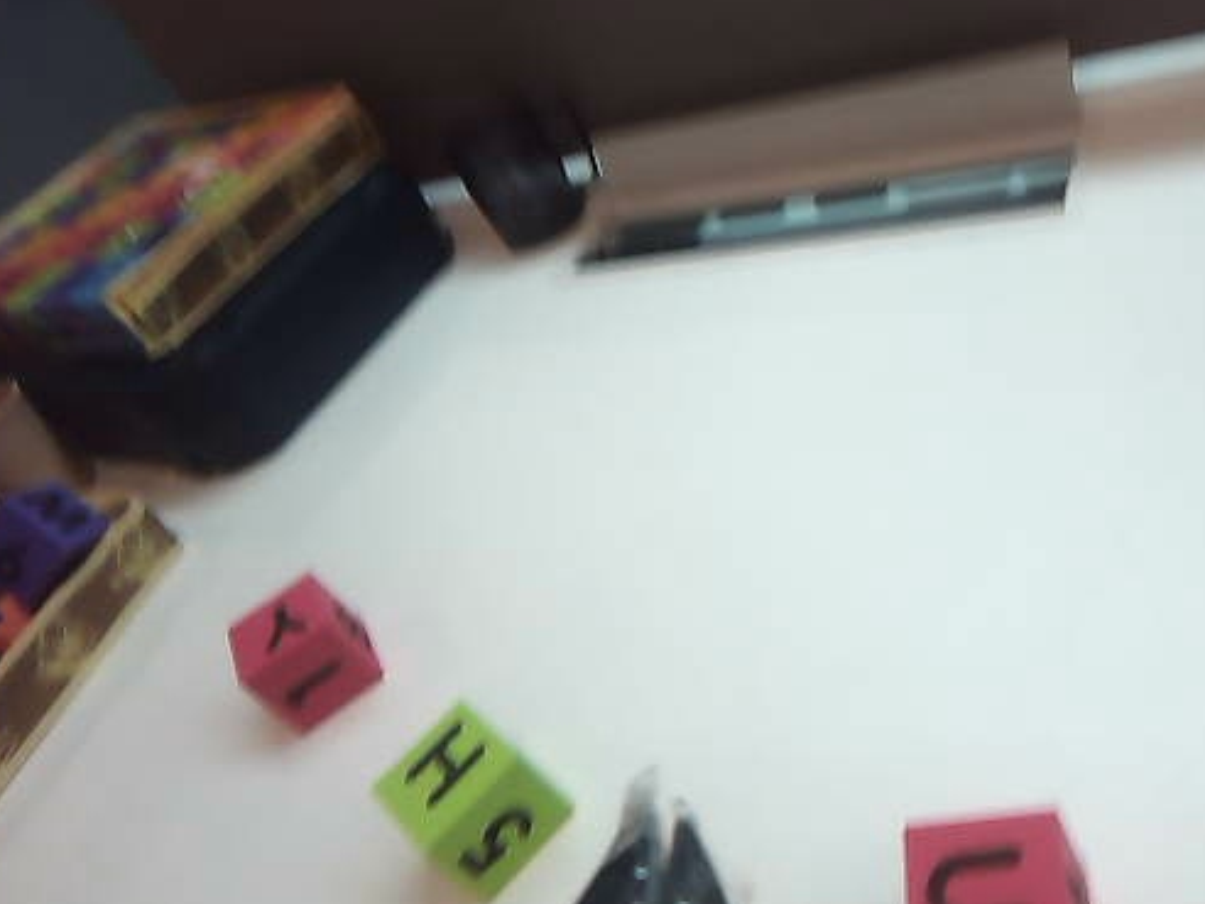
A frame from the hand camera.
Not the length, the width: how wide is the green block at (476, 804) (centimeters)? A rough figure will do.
roughly 7 cm
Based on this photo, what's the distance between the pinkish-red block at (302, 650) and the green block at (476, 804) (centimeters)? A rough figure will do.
roughly 17 cm
